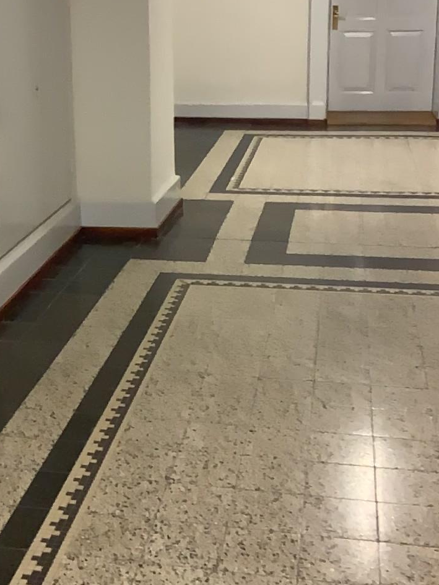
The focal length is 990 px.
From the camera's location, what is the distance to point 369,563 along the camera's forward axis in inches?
103

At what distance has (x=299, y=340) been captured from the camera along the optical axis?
13.3ft

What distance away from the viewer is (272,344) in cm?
401

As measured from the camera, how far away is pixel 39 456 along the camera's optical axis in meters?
3.10

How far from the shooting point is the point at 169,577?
2.54m

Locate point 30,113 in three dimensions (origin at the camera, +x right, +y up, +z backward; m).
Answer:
(-0.91, 0.87, -4.70)

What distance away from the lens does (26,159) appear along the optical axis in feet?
15.4

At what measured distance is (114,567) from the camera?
101 inches

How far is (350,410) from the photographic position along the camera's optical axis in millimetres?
3454

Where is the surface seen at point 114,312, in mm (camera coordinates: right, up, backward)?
(-459, -87, -4332)

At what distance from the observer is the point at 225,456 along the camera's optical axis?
3.13 m
